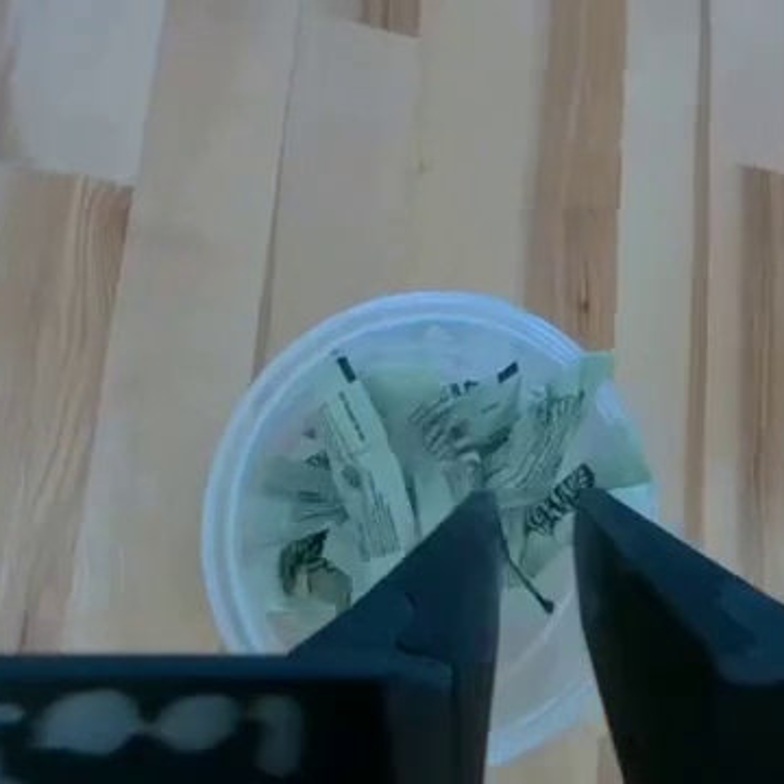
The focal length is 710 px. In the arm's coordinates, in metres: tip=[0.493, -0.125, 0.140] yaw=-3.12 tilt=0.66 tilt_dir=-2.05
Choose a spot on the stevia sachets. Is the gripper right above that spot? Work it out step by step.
Stevia sachets: pixel (434, 445)
Where the gripper would land: (366, 542)
Gap right in the image ≈ 0.004 m
Gap up in the image ≈ 0.023 m
Image right, in the arm's axes = (cos(yaw), sin(yaw)) = (cos(-3.12), sin(-3.12)) = (-1.000, -0.022)
Image up, in the arm's axes = (-sin(yaw), cos(yaw)) = (0.022, -1.000)
Move = gap right × image right + gap up × image up = 0.004 × (-1.000, -0.022) + 0.023 × (0.022, -1.000) = (-0.003, -0.023) m
Goal = tip + move = (0.493, -0.125) + (-0.003, -0.023) = (0.490, -0.148) m
Distance to move = √((-0.003)² + (-0.023)²) = 0.023 m
Lined up (within 0.02 m)? 0.023 ≥ 0.02, so no
